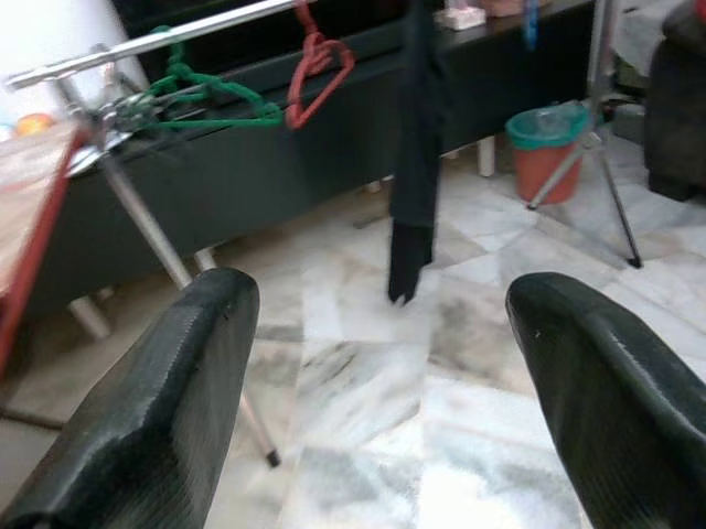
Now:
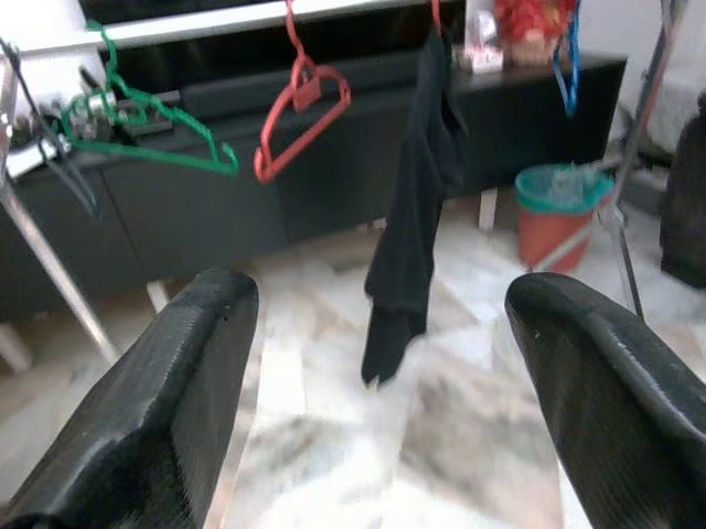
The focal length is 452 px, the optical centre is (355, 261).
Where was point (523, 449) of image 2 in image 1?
hidden
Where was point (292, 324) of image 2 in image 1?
[324, 274]
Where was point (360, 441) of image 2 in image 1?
[394, 352]
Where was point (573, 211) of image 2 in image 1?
[560, 142]
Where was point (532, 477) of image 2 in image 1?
hidden
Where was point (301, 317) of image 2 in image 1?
[331, 267]
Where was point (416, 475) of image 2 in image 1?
[443, 371]
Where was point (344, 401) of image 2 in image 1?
[377, 326]
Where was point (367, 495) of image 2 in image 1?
[405, 390]
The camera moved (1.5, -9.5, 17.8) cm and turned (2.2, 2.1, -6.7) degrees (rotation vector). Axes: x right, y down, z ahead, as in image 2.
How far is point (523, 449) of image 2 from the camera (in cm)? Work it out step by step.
Same point in image 1: hidden, so can't triangulate
Depth ≈ 87.4 cm
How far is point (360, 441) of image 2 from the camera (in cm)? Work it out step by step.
Same point in image 1: (394, 352)
Lens distortion: small
With the camera's turn undone = (394, 352) rotated by (-2.2, -2.1, 6.7) degrees = (366, 373)
Parallax in y = 373 - 441 = -68 px
Pixels from centre = 373 - 261 = 112 px
Depth = (focal length × move down - pixels from centre × move ahead) / parallax = (452 × (-9.5) - 112 × 17.8) / (-68) = (-4294 - 1993.6) / (-68) = -6287.6 / (-68) = 92.5 cm
